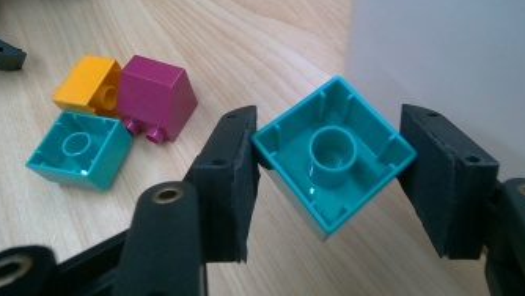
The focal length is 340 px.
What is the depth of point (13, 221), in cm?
16.3
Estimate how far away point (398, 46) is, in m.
0.136
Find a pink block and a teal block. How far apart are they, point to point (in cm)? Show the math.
Pink block: pixel (157, 103), depth ≈ 17.4 cm
Teal block: pixel (76, 158), depth ≈ 16.1 cm
Offset across the image ≈ 4.3 cm
Depth offset = 17.4 - 16.1 = 1.3 cm
Total distance = √(offset across the image² + depth offset²) = √(4.3² + 1.3²) = 4.5 cm
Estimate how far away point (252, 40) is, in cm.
23.6
